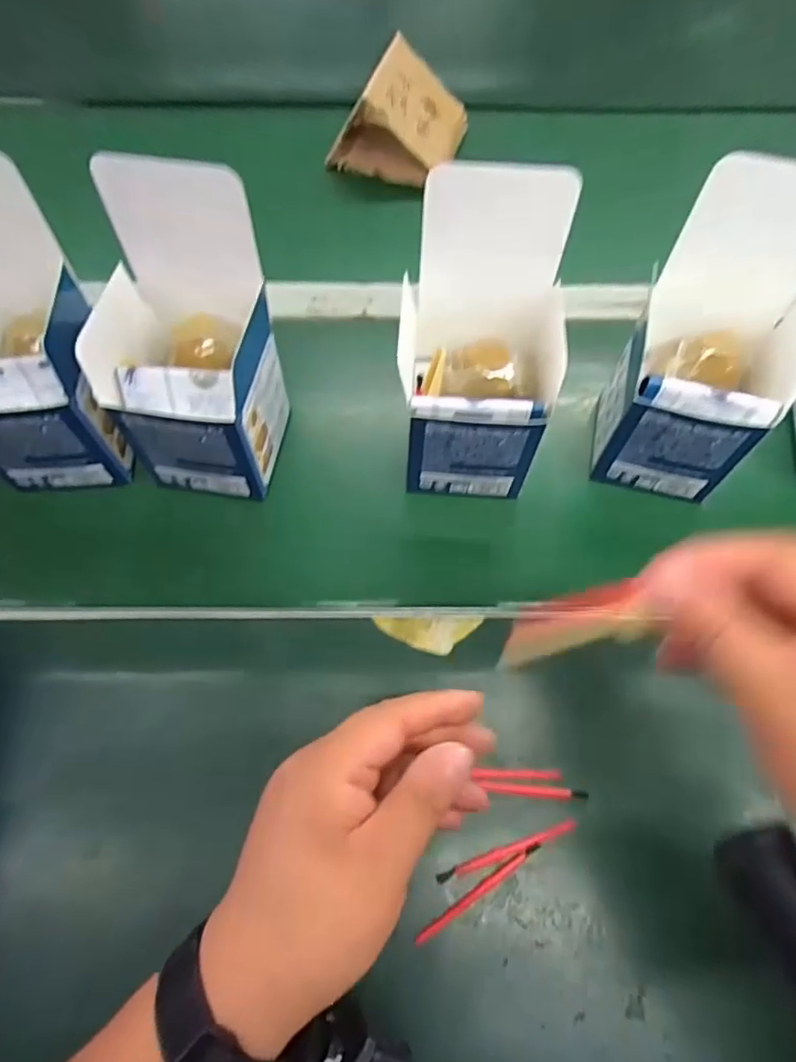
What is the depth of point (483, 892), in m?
0.309
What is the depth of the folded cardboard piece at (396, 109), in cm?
55.1
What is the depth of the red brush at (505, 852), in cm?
32.2
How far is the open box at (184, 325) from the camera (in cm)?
35.4
